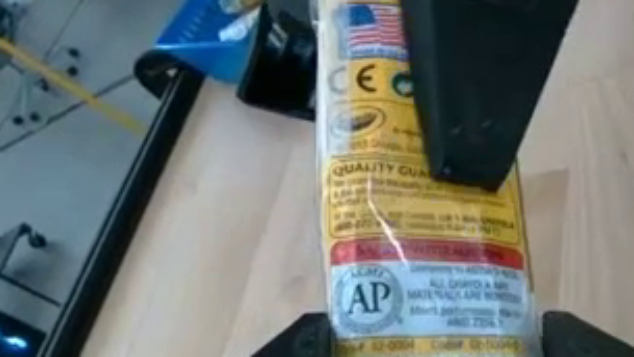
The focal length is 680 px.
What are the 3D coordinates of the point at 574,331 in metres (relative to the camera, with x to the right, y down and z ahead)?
(0.037, 0.022, 0.092)

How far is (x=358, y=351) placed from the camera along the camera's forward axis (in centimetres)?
9.1

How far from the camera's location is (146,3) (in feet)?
14.22

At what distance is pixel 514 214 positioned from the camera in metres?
0.10

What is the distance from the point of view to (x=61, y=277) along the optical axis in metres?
2.82

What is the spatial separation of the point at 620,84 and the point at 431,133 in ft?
0.66

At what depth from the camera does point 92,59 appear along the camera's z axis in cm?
442.6

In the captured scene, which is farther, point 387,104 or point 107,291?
point 107,291

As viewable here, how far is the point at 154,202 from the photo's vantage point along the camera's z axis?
0.52 m

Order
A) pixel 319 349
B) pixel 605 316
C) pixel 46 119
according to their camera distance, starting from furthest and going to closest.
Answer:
pixel 46 119 > pixel 605 316 > pixel 319 349

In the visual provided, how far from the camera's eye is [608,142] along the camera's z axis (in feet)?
0.85

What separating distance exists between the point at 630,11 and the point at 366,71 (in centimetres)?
23.2

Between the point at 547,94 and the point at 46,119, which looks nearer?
the point at 547,94

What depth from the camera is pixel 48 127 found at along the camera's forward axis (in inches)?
166.10

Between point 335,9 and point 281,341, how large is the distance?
0.183 ft

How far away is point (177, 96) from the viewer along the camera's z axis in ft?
1.89

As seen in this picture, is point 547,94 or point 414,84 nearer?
point 414,84

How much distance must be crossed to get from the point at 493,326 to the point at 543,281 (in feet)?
0.53

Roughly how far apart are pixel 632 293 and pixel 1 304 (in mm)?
3232

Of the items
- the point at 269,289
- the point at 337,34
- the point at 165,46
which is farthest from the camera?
the point at 165,46

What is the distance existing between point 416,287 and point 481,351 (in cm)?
1.3

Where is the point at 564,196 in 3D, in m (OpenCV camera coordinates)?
(0.098, 0.007, 0.259)

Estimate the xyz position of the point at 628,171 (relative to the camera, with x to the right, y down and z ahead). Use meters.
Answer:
(0.117, -0.003, 0.244)
